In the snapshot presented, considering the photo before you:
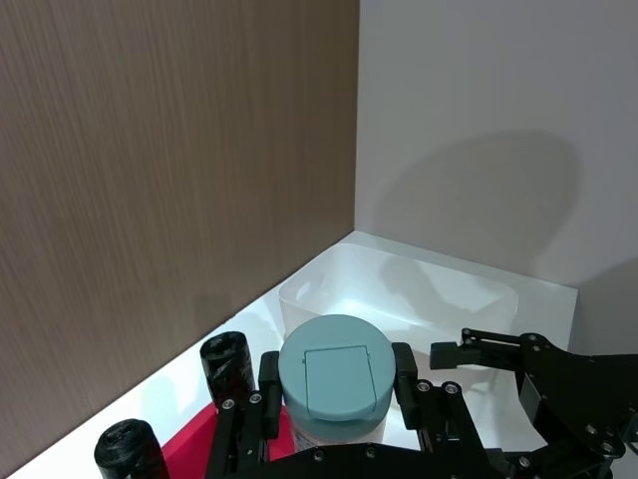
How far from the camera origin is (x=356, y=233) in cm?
97.1

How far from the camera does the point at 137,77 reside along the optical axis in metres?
0.451

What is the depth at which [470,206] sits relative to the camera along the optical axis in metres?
0.795

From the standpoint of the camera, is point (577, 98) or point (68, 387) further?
point (577, 98)

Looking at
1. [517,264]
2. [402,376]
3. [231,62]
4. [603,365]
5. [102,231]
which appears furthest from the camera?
[517,264]

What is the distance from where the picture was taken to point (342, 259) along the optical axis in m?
0.678

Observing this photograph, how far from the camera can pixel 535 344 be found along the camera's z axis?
0.249m

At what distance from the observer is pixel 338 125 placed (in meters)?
0.818

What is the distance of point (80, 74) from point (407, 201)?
2.135ft

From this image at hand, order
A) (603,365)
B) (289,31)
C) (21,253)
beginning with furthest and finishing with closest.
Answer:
(289,31), (21,253), (603,365)

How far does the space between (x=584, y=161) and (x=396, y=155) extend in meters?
0.344

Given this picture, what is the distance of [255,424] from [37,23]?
0.418m

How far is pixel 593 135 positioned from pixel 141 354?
77.5cm

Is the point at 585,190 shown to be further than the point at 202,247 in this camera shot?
Yes

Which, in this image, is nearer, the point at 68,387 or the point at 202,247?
the point at 68,387

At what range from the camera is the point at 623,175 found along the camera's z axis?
631 mm

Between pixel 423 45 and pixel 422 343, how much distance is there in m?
0.538

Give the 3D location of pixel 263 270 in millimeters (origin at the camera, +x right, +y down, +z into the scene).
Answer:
(-106, 69, 731)

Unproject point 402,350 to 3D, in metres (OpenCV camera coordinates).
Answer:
(0.036, 0.052, 0.174)

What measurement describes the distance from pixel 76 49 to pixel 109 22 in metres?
0.048

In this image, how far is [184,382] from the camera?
0.559m

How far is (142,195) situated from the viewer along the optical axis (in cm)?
49.1

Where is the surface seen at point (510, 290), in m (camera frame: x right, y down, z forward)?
(0.269, 0.081, 0.553)
